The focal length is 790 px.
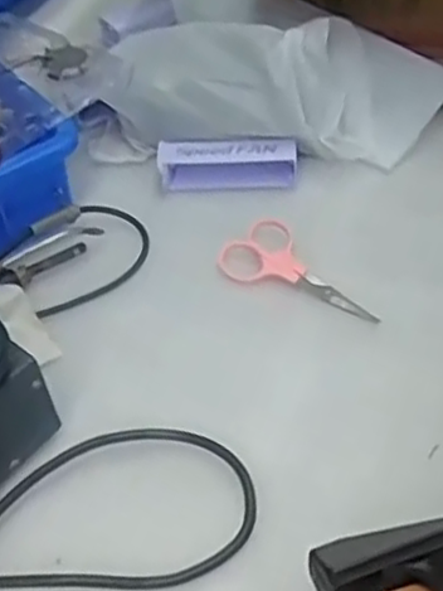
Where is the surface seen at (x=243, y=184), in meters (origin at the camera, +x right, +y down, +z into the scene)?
(0.016, -0.081, 0.575)

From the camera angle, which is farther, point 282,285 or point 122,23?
point 122,23

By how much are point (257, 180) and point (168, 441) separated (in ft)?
0.725

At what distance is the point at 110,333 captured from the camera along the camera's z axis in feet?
1.648

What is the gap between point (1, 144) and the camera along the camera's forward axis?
0.497m

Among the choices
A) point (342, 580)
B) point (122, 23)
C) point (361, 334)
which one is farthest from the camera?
point (122, 23)

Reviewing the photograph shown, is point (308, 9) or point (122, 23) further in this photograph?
point (122, 23)

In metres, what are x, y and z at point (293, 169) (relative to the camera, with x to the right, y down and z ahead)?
(0.052, -0.091, 0.571)

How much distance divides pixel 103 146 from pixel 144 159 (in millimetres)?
41

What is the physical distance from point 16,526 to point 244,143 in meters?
0.306

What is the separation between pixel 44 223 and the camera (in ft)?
1.754

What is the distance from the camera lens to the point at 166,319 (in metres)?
0.506

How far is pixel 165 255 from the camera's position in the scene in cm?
55.4

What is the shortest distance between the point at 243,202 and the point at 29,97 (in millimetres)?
167

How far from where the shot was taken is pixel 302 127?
22.20 inches

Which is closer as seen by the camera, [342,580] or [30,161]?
[342,580]

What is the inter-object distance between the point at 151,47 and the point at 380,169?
18.9cm

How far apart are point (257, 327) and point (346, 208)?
125 millimetres

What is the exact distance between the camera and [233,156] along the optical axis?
1.875 feet

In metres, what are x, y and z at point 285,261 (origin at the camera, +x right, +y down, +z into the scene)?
(0.042, -0.022, 0.518)

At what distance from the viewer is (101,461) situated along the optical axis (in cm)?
43.2

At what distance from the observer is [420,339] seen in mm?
477

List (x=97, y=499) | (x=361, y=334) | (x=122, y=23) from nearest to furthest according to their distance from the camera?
(x=97, y=499) → (x=361, y=334) → (x=122, y=23)
